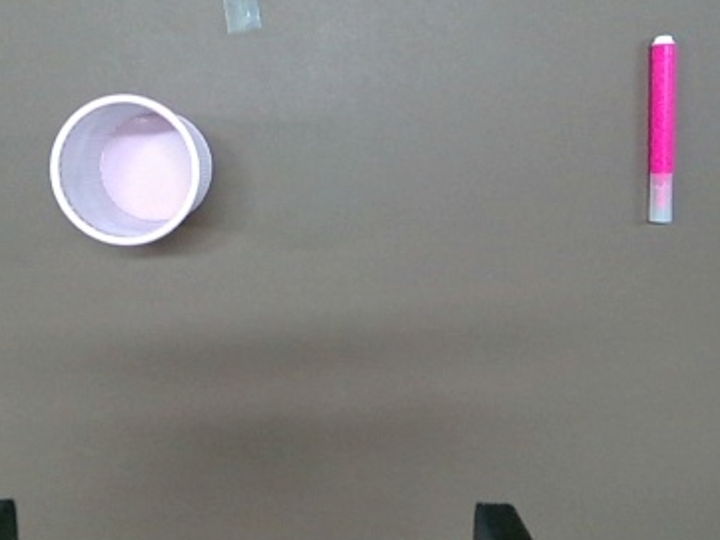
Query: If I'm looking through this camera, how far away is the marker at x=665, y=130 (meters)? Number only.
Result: 0.547
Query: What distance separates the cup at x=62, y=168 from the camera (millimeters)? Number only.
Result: 448
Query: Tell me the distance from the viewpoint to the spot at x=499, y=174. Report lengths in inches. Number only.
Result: 21.6
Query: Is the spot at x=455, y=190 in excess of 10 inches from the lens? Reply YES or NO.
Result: YES.
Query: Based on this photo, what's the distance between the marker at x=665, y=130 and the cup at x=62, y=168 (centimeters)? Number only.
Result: 40.2
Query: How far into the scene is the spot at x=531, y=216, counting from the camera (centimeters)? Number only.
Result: 55.6
